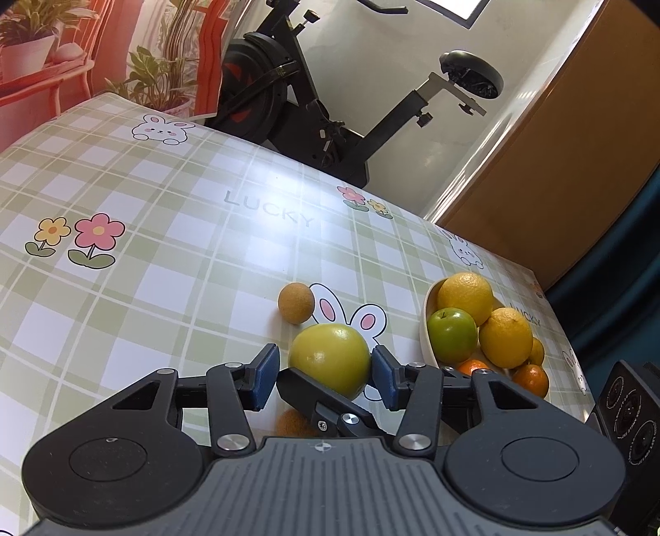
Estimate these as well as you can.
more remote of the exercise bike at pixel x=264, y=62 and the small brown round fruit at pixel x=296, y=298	The exercise bike
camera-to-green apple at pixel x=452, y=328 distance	0.226 m
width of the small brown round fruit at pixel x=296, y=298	0.024 m
